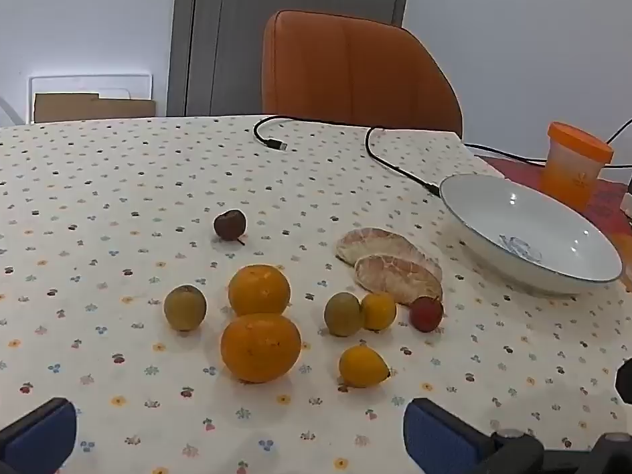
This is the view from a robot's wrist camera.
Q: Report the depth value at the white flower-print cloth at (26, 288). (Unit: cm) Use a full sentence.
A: From the lens, the white flower-print cloth at (26, 288) is about 31.6 centimetres away.
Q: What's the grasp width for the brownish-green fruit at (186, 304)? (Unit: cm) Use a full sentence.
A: The brownish-green fruit at (186, 304) is approximately 2.5 centimetres in width.
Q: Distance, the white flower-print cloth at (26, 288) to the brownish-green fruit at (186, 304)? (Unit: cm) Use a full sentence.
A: The Euclidean distance from the white flower-print cloth at (26, 288) to the brownish-green fruit at (186, 304) measures 11.6 centimetres.
